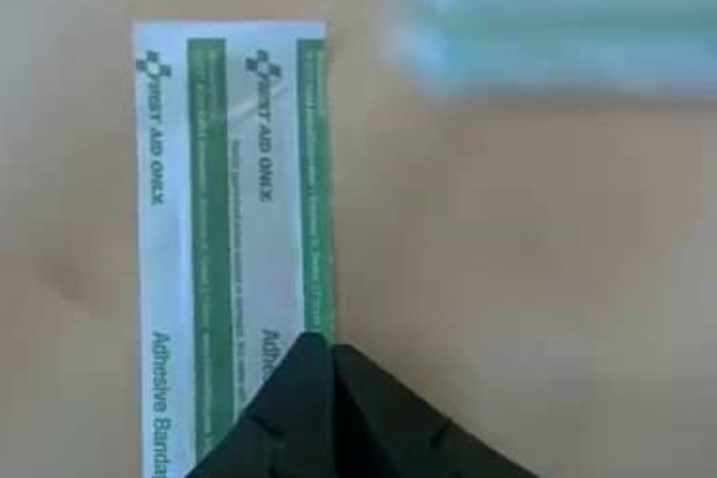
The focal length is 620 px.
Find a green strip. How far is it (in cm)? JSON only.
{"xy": [314, 85], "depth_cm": 10.9}
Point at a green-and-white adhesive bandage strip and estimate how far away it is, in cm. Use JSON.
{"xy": [228, 75], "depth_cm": 11.0}
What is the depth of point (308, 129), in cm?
10.9
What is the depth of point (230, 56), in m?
0.110
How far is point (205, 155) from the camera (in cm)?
10.9
